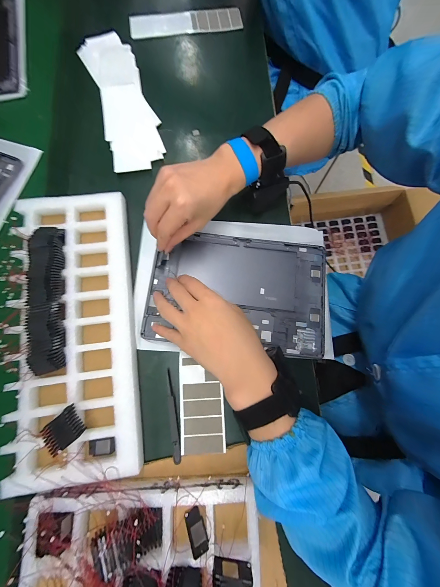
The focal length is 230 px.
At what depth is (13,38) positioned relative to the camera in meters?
0.43

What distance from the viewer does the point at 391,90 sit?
9.15 inches

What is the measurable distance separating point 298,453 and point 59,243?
0.37m

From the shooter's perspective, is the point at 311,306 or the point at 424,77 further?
the point at 311,306

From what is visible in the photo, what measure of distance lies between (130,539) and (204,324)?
9.14 inches

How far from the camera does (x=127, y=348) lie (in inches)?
11.68

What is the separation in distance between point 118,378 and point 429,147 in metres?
0.42

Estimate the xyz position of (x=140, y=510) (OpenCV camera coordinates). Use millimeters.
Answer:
(-88, 240, 250)

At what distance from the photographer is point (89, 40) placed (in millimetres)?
416

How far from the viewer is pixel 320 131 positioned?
28.9 centimetres

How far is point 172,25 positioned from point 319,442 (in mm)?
729

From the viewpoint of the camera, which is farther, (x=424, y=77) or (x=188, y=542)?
(x=188, y=542)

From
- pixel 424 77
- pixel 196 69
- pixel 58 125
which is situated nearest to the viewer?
pixel 424 77

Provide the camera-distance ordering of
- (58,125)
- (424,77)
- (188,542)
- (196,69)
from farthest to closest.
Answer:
(196,69) > (58,125) > (188,542) > (424,77)

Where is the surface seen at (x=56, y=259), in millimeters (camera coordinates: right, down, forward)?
(-217, -45, 301)

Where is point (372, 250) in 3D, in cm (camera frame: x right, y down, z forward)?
(63.9, -18.0, 94.7)

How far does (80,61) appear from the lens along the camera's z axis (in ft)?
1.34

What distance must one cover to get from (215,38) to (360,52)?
0.28m

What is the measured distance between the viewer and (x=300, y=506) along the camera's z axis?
18.8cm

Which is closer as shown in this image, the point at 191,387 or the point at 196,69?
the point at 191,387

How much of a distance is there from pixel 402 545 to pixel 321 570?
0.07 meters

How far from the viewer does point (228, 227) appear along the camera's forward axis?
35.4 centimetres

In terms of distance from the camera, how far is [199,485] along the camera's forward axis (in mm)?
264
